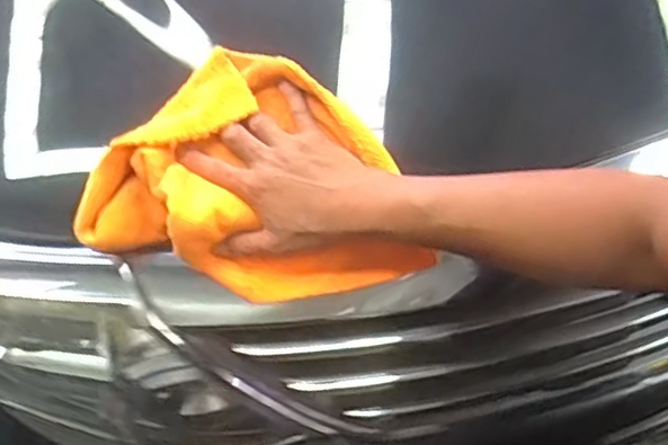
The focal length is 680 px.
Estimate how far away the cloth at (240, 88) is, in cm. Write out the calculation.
Endpoints: (89, 247), (423, 247)
True size ≈ 30.4 cm
Size in the image = 423 − 89 = 334 px
Depth = focal length × true size ÷ size in the image = 680 × 30.4 ÷ 334 = 61.9 cm
